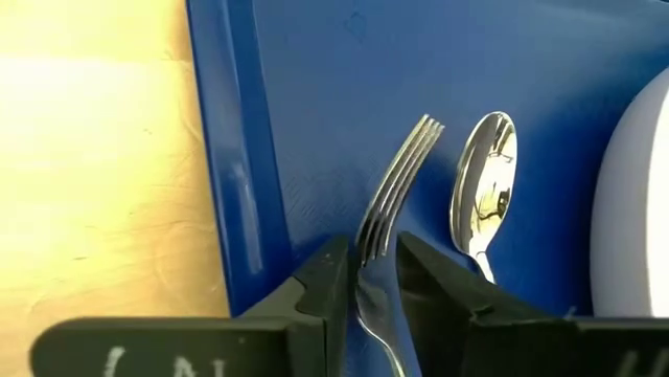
Operator: How long is the spoon physically? I need it in centimeters.
Robot: 5.3 cm
Operator: Where along the depth axis is the fork, counting from the camera? I need it in centimeters.
Robot: 11.3 cm
Operator: What distance is there between the fork at pixel (374, 314) and the spoon at pixel (486, 163)? I need it in centimeters.
Robot: 6.6 cm
Operator: In this picture, how far from the camera is the spoon? I need it in centimeters.
Robot: 12.1 cm
